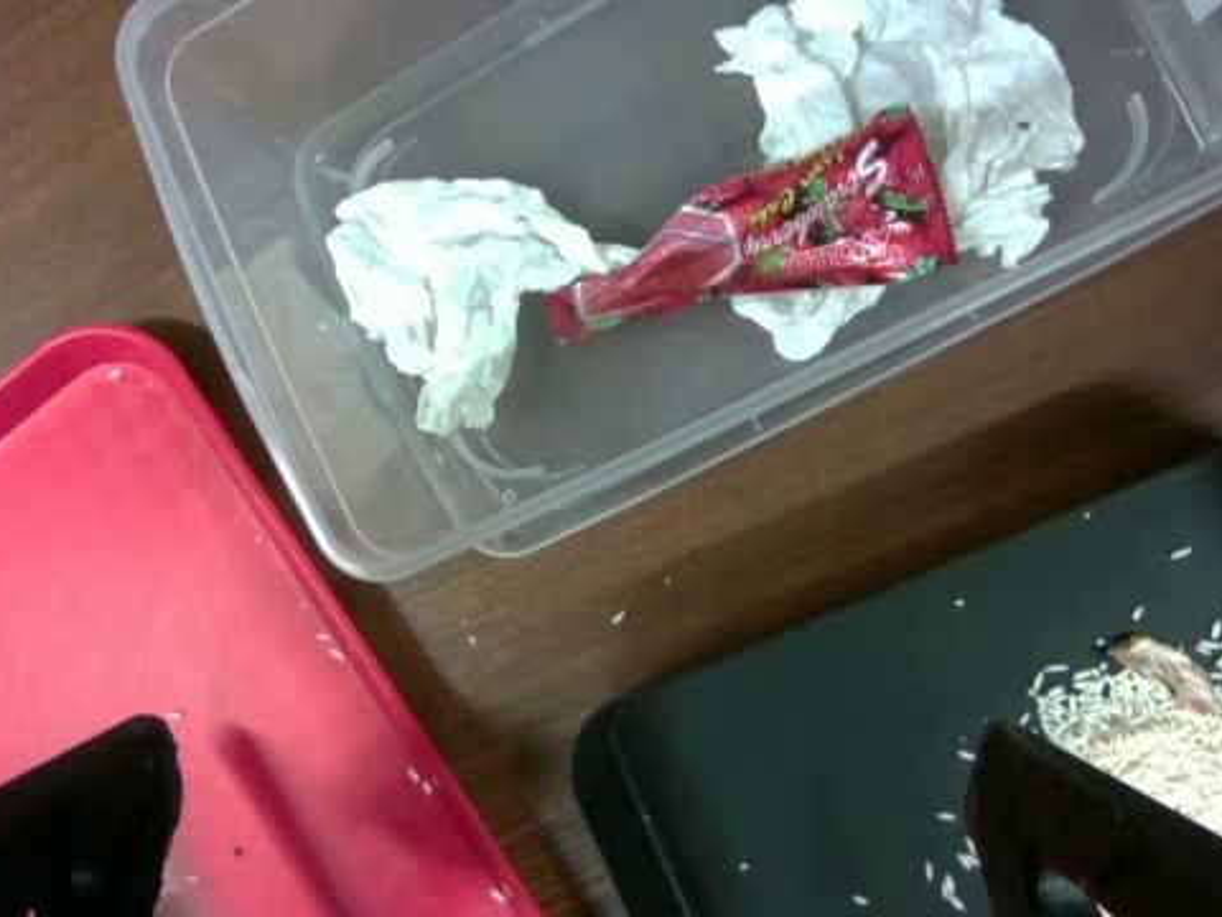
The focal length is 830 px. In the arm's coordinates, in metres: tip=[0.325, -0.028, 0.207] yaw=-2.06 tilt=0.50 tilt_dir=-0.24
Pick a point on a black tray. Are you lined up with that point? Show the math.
Black tray: at (770, 773)
Going straight down, the gripper lands at: (653, 581)
Offset right in the image ≈ 0.042 m
Offset up in the image ≈ -0.069 m
Image right, in the arm's axes = (cos(yaw), sin(yaw)) = (cos(-2.06), sin(-2.06)) = (-0.470, -0.883)
Image up, in the arm's axes = (-sin(yaw), cos(yaw)) = (0.883, -0.470)
Move = offset right * image right + offset up * image up = 0.042 * (-0.470, -0.883) + (-0.069) * (0.883, -0.470) = (-0.081, -0.005) m
Goal = tip + move = (0.325, -0.028) + (-0.081, -0.005) = (0.244, -0.033) m
Distance to move = sqrt((-0.081)^2 + (-0.005)^2) = 0.081 m
Lined up (within 0.02 m)? 0.081 >= 0.02, so no
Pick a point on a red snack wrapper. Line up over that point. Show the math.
Red snack wrapper: at (831, 217)
Going straight down, the gripper lands at: (653, 581)
Offset right in the image ≈ 0.060 m
Offset up in the image ≈ 0.122 m
Image right, in the arm's axes = (cos(yaw), sin(yaw)) = (cos(-2.06), sin(-2.06)) = (-0.470, -0.883)
Image up, in the arm's axes = (-sin(yaw), cos(yaw)) = (0.883, -0.470)
Move = offset right * image right + offset up * image up = 0.060 * (-0.470, -0.883) + 0.122 * (0.883, -0.470) = (0.080, -0.110) m
Goal = tip + move = (0.325, -0.028) + (0.080, -0.110) = (0.405, -0.138) m
Distance to move = sqrt(0.080^2 + (-0.110)^2) = 0.136 m
Already lined up (within 0.02 m)? 0.136 >= 0.02, so no
